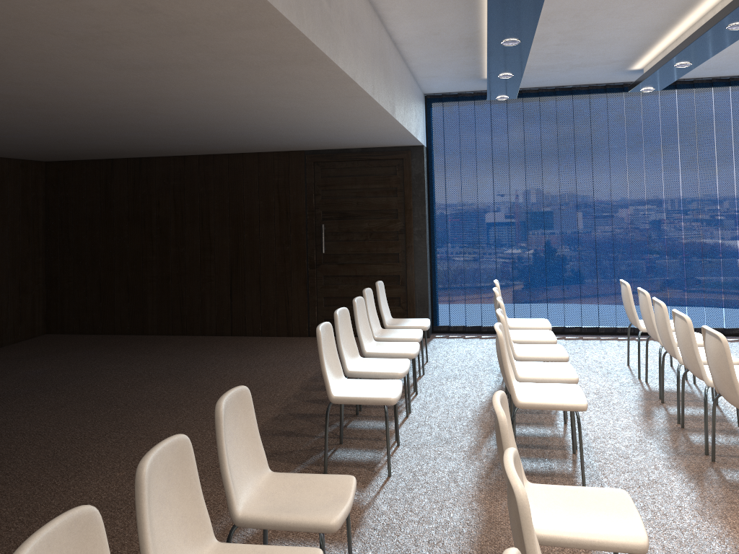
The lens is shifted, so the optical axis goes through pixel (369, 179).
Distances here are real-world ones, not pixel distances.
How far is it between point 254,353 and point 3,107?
411cm

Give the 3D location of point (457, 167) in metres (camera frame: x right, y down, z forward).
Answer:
(1.16, -0.15, 8.27)

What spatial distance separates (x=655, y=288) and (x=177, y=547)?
6977 millimetres

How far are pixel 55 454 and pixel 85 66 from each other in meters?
2.88

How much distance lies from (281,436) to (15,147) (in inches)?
185

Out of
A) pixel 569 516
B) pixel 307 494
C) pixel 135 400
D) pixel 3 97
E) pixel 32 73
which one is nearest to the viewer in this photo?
pixel 569 516

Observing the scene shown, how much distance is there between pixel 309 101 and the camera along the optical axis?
14.9 ft

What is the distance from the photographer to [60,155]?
8221 mm

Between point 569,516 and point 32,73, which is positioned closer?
point 569,516

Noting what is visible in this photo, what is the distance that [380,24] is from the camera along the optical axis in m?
4.93

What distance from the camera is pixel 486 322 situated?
26.6 feet

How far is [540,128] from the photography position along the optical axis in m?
8.06

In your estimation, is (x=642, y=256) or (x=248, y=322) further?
(x=248, y=322)

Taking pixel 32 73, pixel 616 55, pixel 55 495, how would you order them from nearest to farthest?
1. pixel 32 73
2. pixel 55 495
3. pixel 616 55

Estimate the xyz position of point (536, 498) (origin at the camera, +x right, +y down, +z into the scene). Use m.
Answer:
(0.70, 1.33, 2.63)

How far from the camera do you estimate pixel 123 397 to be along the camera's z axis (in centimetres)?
582

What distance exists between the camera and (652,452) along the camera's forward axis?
4.22 m

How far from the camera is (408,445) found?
447 cm

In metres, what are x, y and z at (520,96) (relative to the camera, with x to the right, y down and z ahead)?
(1.95, -1.07, 8.16)

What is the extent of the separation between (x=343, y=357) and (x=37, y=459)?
2223 millimetres

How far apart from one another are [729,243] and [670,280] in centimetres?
82

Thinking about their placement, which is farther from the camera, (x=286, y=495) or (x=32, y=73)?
(x=32, y=73)

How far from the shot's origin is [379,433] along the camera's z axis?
15.5 feet
